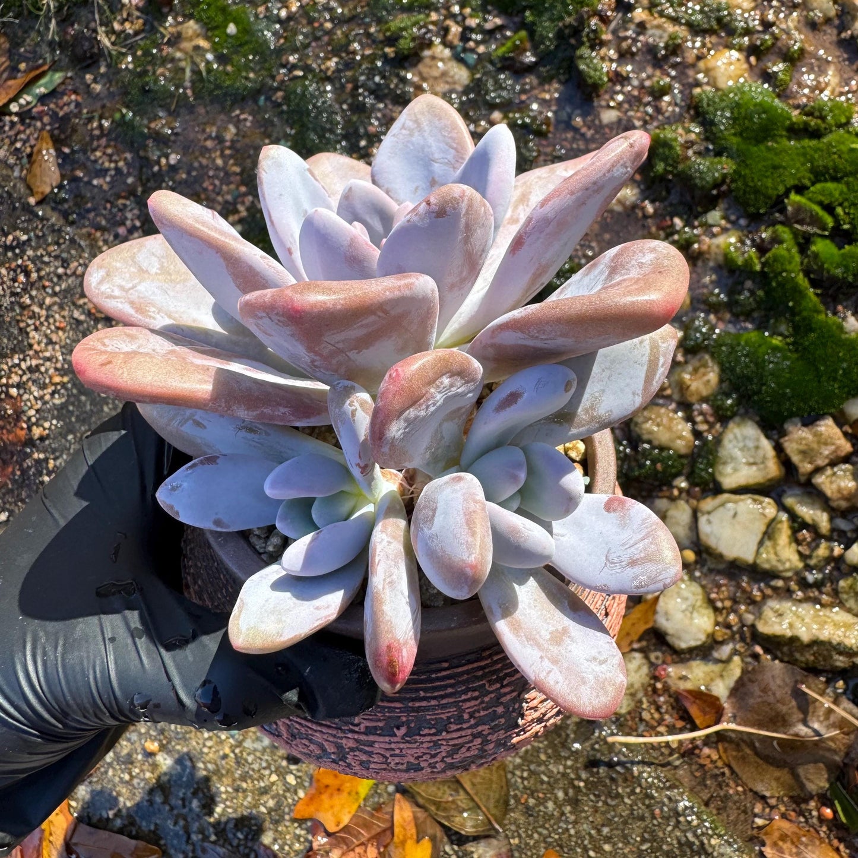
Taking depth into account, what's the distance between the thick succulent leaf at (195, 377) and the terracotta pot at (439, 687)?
12.0 cm
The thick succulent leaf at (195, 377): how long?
6.7 cm
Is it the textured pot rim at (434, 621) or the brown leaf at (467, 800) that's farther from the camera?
the brown leaf
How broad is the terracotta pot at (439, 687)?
13.0 cm
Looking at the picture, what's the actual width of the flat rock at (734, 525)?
3.6 cm
